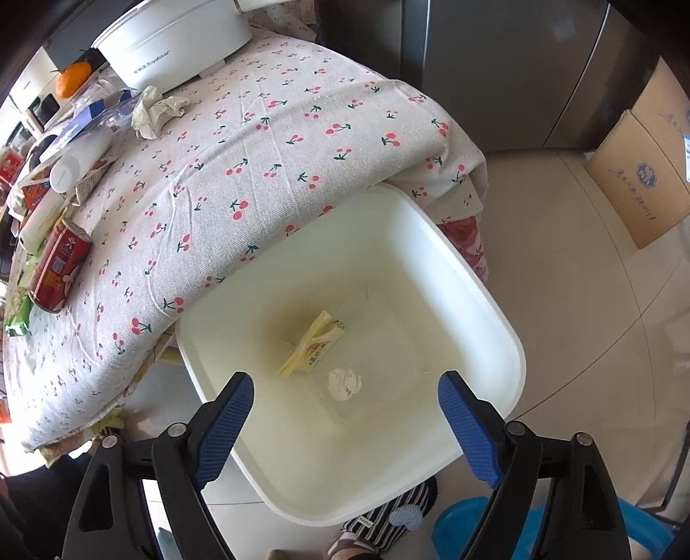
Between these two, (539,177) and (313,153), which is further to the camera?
(539,177)

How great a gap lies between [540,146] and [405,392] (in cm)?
68.5

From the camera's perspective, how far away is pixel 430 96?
327 mm

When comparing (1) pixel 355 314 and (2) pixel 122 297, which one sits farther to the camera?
(1) pixel 355 314

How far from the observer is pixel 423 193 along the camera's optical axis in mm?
215

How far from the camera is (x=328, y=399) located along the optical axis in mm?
370

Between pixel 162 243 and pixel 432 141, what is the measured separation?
206mm

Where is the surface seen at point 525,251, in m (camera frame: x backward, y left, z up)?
(-0.457, -0.369, 0.067)

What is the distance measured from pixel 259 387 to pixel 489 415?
25.0 cm

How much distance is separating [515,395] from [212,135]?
1.073ft

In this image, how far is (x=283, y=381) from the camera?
328mm

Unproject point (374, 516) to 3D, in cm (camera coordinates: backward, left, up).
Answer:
(-28.3, -4.4, -35.5)

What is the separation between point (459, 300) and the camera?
202 mm

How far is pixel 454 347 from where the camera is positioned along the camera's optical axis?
255 millimetres

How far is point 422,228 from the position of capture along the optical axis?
199mm

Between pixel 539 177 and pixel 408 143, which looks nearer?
pixel 408 143

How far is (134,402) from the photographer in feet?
1.382

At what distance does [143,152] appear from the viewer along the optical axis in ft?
0.708

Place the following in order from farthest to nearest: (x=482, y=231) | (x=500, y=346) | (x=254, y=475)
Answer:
(x=482, y=231) > (x=500, y=346) > (x=254, y=475)

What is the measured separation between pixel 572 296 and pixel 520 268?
0.151m

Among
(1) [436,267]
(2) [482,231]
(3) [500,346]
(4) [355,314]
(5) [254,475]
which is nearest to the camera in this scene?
(5) [254,475]

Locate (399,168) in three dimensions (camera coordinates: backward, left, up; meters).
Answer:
(-0.167, -0.037, 0.076)

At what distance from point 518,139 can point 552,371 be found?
51.0 centimetres
